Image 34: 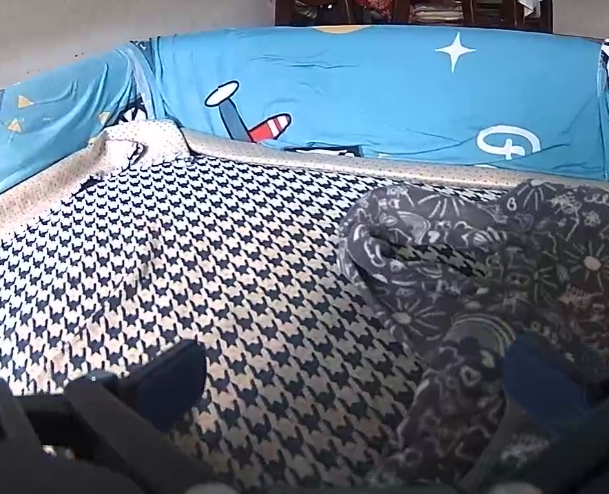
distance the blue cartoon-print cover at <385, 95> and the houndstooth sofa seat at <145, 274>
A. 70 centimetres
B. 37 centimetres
B. 37 centimetres
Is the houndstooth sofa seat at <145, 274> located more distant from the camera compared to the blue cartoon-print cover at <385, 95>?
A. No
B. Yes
A. No
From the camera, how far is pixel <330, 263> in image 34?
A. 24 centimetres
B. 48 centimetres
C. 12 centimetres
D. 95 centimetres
B. 48 centimetres
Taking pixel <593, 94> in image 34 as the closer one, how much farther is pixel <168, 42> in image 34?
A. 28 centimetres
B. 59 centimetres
A. 28 centimetres
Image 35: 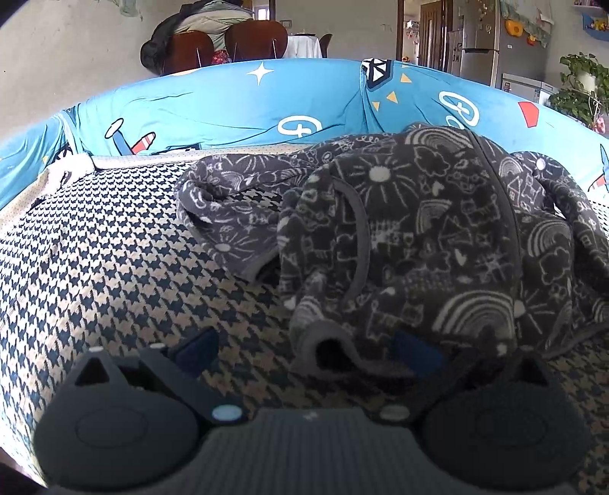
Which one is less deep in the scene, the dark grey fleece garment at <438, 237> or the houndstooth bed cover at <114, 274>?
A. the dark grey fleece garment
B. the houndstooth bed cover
A. the dark grey fleece garment
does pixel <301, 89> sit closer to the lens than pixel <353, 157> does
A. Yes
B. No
B. No
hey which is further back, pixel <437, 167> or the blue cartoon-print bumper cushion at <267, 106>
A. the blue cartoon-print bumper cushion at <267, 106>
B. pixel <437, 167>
A. the blue cartoon-print bumper cushion at <267, 106>
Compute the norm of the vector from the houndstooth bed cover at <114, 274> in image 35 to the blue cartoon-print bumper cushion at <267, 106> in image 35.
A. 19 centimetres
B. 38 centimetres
B. 38 centimetres
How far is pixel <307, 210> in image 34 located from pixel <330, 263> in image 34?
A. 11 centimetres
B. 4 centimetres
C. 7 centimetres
A. 11 centimetres
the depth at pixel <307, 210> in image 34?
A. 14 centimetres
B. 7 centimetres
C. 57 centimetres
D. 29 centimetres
C. 57 centimetres
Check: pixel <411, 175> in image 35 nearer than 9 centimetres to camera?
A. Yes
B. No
B. No
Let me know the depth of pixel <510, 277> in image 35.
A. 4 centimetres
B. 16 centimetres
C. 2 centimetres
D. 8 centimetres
B. 16 centimetres
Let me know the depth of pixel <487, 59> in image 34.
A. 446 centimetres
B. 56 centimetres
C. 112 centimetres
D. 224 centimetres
B. 56 centimetres
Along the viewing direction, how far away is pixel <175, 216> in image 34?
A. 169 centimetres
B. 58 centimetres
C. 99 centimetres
B. 58 centimetres
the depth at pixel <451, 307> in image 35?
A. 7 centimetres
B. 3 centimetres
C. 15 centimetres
C. 15 centimetres
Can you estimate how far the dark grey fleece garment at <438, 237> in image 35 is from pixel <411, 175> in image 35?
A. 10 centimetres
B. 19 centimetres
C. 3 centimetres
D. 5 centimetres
D. 5 centimetres
